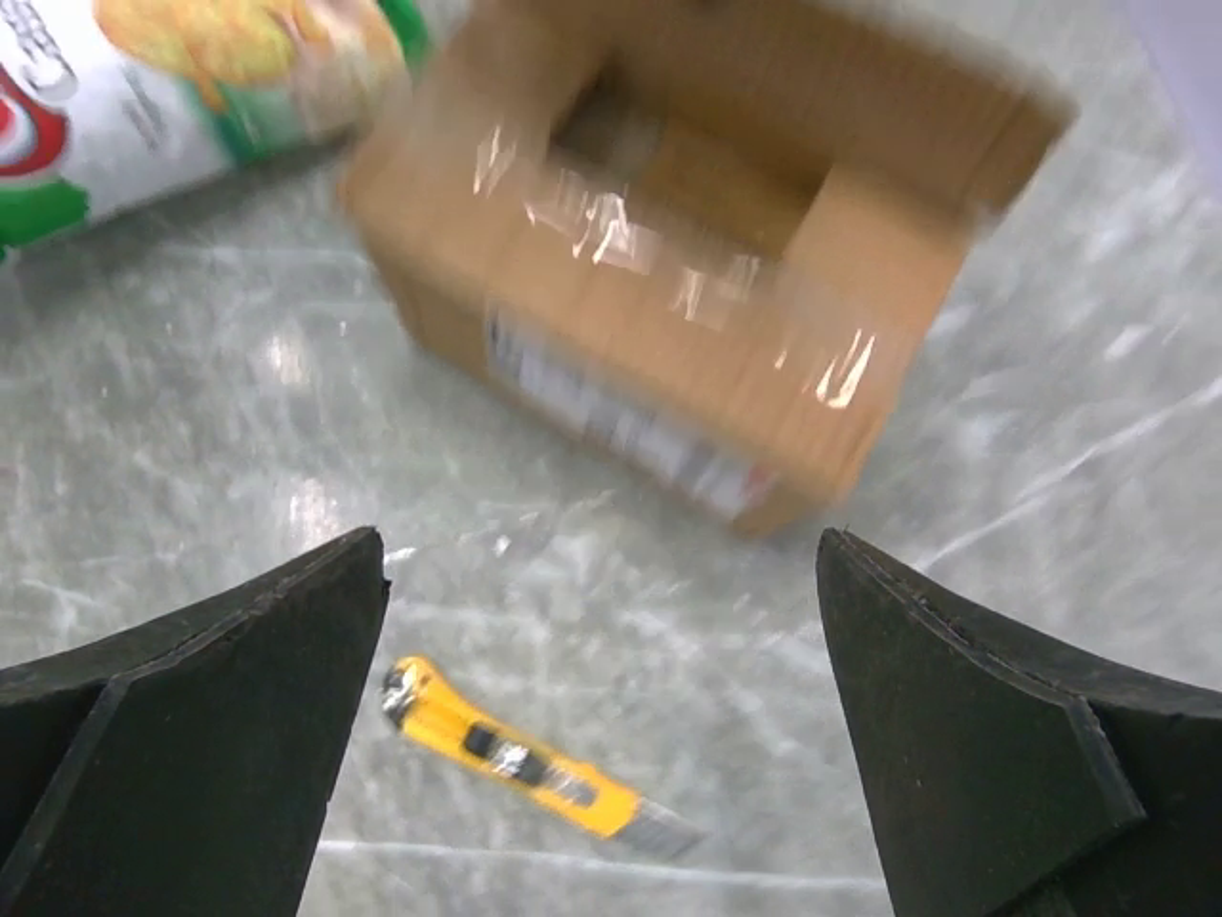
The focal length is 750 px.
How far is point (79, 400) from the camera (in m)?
0.377
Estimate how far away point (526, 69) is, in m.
0.266
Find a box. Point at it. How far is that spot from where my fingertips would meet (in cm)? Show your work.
Where the fingertips would meet: at (598, 548), depth ≈ 14.9 cm
Box: at (745, 339), depth ≈ 25.0 cm
Forward = object depth - fingertip depth = 25.0 - 14.9 = 10.1 cm
Right of the fingertips ≈ 4.5 cm
Down from the fingertips ≈ -5.7 cm
Straight-line distance = √(forward² + right² + down²) = √(10.1² + 4.5² + (-5.7)²) = 12.4 cm
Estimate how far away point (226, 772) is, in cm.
9.2
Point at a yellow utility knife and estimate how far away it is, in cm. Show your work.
Location: (422, 705)
Edges: (387, 679), (672, 857)
Span in pixels = √((672 - 387)² + (857 - 679)²) = 336 px
Real span ≈ 15.5 cm
Depth = focal length · real span / span in pixels = 750 · 15.5 / 336 = 34.6 cm
